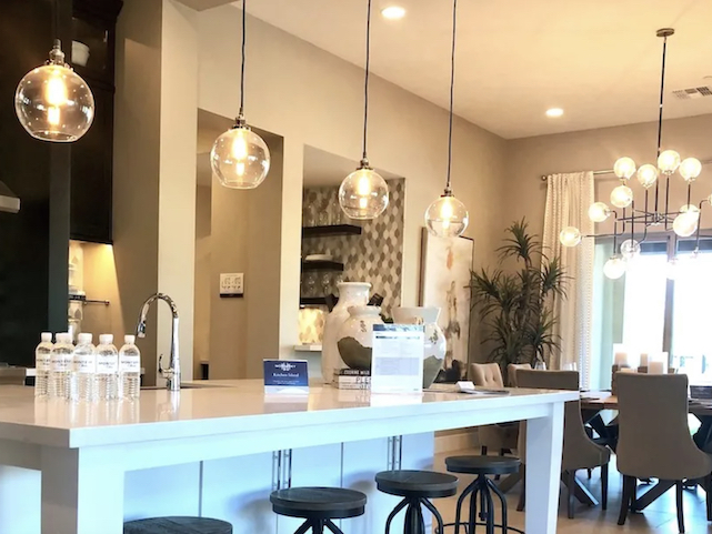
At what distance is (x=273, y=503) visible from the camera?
8.25ft

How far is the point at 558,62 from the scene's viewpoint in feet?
21.8

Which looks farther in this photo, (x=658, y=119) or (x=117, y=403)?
(x=658, y=119)

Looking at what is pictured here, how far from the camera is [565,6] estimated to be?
17.9 feet

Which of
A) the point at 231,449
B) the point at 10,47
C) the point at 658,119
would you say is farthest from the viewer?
the point at 658,119

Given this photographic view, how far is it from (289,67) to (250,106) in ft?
1.99

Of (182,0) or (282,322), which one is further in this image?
(282,322)

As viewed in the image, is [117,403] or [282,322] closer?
[117,403]

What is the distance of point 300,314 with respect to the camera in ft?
25.3

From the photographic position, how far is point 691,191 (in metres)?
8.11

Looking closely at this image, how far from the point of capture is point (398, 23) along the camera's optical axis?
19.1 ft

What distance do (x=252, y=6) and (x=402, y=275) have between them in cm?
297

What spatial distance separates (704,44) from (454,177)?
107 inches

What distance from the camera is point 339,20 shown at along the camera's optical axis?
5.79 m

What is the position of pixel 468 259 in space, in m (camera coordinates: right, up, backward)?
(1.18, 0.08, -8.59)

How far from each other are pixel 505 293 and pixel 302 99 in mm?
3381

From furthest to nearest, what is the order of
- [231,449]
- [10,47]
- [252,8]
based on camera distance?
[252,8] > [10,47] > [231,449]

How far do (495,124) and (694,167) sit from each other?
304 cm

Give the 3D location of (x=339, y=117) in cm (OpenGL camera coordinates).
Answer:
(-14, 124, -662)

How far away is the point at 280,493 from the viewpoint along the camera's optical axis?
2609 millimetres

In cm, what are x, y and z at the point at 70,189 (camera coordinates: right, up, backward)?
(-171, 47, -470)

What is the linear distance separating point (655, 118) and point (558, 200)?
4.15 ft

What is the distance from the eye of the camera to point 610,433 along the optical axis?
6.20 metres
